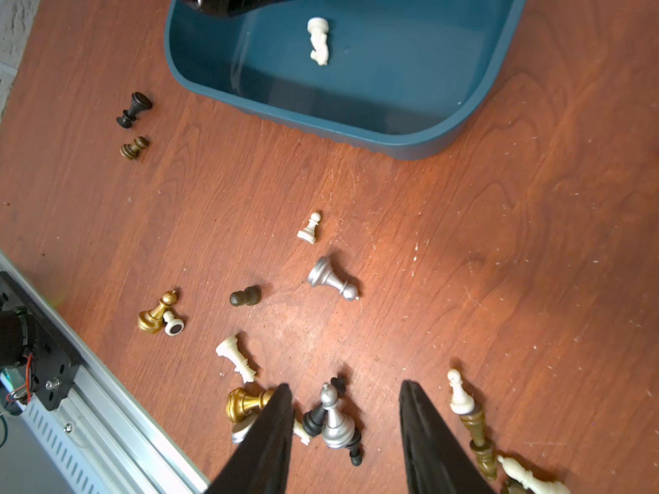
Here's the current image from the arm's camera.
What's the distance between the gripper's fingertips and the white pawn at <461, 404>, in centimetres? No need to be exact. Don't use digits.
Twelve centimetres

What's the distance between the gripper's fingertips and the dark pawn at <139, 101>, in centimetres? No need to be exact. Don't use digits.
Thirty-seven centimetres

